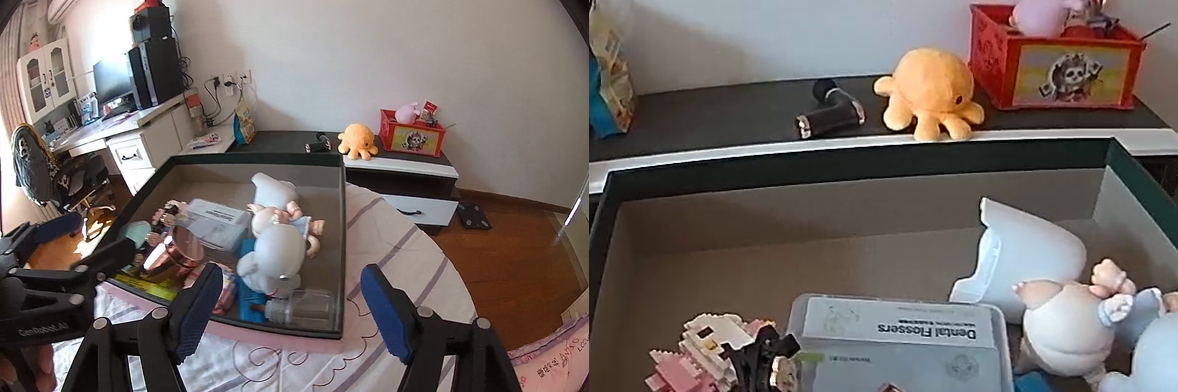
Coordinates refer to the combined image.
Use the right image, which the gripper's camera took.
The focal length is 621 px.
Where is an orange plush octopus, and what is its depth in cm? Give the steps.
Pixel: (932, 94)
Endpoints: (882, 111), (974, 84)
Size in the image = √((974 - 882)² + (111 - 84)²) = 96 px
Real size ≈ 17.5 cm
Distance from the camera = focal length · real size / size in the image = 621 · 17.5 / 96 = 113.2 cm
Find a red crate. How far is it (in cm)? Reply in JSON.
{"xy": [1053, 68], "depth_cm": 113.2}
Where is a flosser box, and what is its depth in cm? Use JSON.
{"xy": [901, 355], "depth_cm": 23.4}
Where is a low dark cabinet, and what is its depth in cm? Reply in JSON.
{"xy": [731, 109], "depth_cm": 119.7}
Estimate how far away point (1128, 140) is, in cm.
110.2
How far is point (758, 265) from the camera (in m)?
0.32
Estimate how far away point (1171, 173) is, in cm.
111.6
